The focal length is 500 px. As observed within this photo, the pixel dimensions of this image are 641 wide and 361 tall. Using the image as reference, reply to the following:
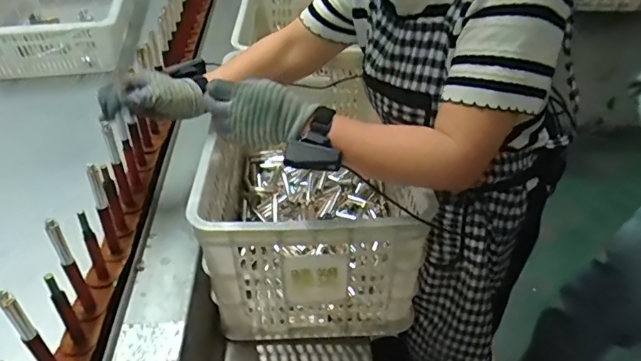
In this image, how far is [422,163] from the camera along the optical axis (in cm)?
65.9

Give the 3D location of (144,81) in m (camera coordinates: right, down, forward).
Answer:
(-0.270, -0.152, 0.766)

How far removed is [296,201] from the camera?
1.072m

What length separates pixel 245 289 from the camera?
2.545 feet

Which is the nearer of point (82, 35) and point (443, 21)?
point (443, 21)

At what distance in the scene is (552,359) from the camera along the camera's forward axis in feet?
4.114

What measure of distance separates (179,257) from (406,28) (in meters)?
0.486

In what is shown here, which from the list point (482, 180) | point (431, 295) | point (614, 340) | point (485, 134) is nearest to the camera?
point (485, 134)

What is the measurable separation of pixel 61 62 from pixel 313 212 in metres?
0.724

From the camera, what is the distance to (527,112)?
0.638 meters

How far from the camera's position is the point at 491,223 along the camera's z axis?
2.723 feet

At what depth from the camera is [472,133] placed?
0.612 meters

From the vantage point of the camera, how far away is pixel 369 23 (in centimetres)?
83.7

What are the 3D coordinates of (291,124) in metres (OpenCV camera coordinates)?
(-0.039, -0.074, 0.652)

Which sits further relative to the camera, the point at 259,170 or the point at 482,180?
the point at 259,170

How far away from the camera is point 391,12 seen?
765 millimetres

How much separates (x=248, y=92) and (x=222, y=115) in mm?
46

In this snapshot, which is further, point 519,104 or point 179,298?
point 179,298

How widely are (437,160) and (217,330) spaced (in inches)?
18.79

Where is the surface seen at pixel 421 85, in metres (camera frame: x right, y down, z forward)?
(0.145, -0.136, 0.714)

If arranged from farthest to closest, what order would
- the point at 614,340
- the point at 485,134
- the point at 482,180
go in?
the point at 614,340
the point at 482,180
the point at 485,134

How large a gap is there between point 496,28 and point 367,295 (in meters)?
0.450

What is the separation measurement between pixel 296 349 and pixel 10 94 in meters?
0.827
